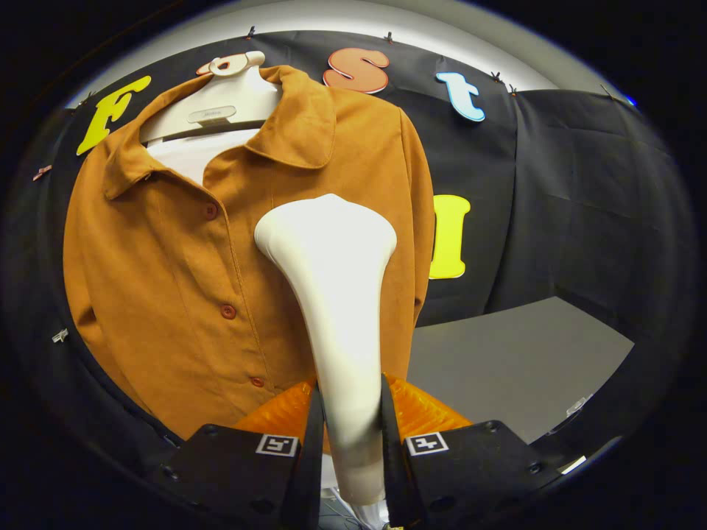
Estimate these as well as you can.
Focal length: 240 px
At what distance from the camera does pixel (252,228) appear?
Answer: around 17.8 cm
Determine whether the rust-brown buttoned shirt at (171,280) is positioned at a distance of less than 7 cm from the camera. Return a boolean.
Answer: false
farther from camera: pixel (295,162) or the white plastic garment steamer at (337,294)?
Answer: pixel (295,162)
